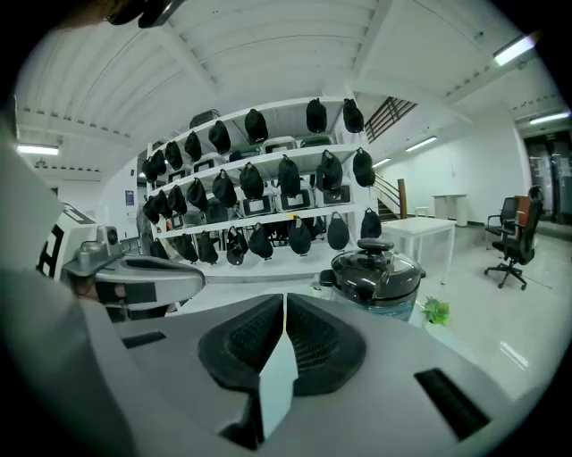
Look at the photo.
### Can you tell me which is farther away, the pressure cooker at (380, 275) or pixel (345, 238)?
pixel (345, 238)

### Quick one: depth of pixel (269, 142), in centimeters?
101.8 centimeters

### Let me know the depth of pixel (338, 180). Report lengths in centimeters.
79.7 centimeters

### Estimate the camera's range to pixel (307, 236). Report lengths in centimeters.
84.5 centimeters

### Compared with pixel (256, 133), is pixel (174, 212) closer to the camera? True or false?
false

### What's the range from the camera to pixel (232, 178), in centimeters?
114.1 centimeters

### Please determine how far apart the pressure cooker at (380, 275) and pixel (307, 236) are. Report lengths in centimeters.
61.7 centimeters

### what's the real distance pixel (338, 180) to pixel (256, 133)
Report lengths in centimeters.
64.4 centimeters

